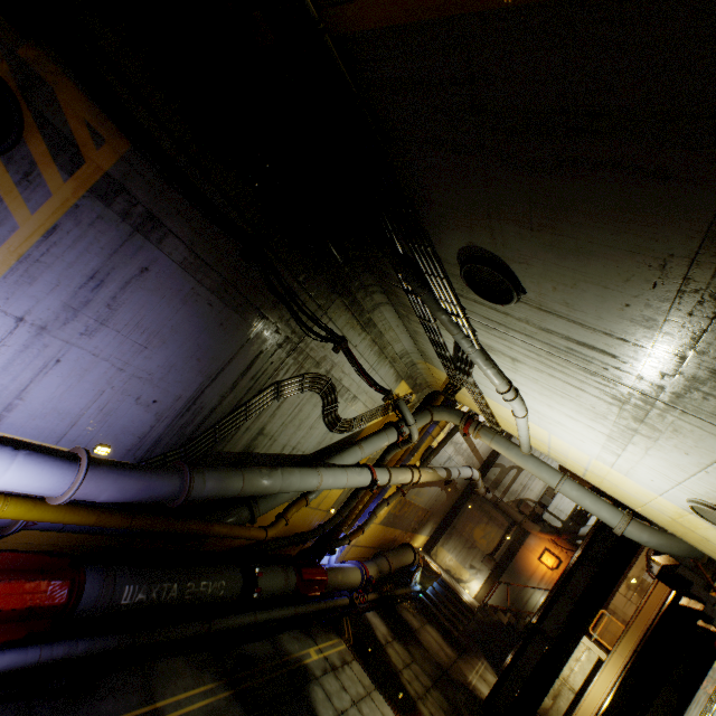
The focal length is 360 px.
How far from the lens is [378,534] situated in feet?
48.7

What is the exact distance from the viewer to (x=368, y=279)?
7250 millimetres

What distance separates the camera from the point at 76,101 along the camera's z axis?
11.7ft

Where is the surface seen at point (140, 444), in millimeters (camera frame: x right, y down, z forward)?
(-3478, 1386, 5723)

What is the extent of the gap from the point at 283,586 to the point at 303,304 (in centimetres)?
673

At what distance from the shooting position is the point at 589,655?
48.2ft

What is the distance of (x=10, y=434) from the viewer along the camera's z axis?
4.46 meters

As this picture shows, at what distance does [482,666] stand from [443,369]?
45.8 ft

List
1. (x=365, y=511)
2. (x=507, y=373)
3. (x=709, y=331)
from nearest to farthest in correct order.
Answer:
(x=709, y=331) < (x=507, y=373) < (x=365, y=511)

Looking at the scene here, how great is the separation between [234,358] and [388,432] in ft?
17.4

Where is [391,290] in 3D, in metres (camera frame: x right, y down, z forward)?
(0.65, -1.34, 7.10)

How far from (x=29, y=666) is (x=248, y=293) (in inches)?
209

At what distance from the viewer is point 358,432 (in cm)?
1010

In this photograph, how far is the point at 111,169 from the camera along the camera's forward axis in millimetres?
3982

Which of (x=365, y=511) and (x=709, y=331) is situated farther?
(x=365, y=511)

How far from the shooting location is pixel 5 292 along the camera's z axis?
3.85m

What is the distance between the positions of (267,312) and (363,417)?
15.0 ft

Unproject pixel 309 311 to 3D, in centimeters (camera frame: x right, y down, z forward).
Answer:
(-93, -89, 687)

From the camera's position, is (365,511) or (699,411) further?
(365,511)

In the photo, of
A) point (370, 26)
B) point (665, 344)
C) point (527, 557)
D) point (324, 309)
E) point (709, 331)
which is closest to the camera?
point (370, 26)

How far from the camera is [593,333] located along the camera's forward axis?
3.96 meters

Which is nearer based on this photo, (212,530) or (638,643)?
(212,530)

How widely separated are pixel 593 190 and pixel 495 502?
66.2ft
